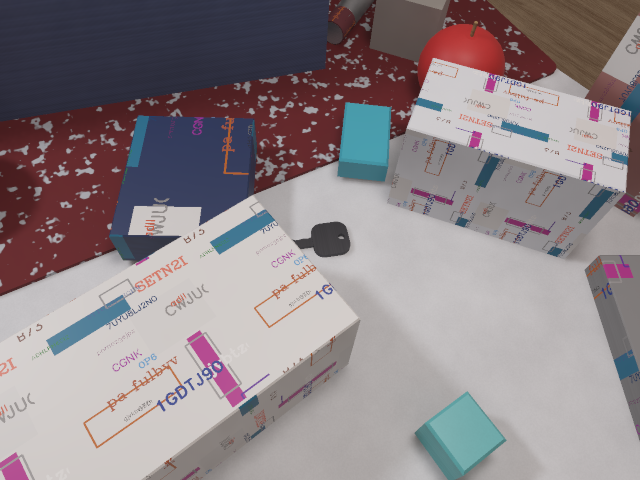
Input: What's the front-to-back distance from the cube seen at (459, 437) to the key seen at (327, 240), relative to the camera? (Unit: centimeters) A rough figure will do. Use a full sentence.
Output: With the cube seen at (459, 437) set to zero depth, the key seen at (327, 240) sits at 8 cm.
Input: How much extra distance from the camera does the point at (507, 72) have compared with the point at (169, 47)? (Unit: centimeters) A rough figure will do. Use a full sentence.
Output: The additional distance from the camera to the point at (507, 72), beyond the point at (169, 47), is 6 cm.
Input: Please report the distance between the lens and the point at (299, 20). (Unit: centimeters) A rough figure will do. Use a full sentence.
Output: In camera coordinates, the point at (299, 20) has a depth of 36 cm.
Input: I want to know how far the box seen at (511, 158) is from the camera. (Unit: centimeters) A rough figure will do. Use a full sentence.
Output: The box seen at (511, 158) sits 27 cm from the camera.
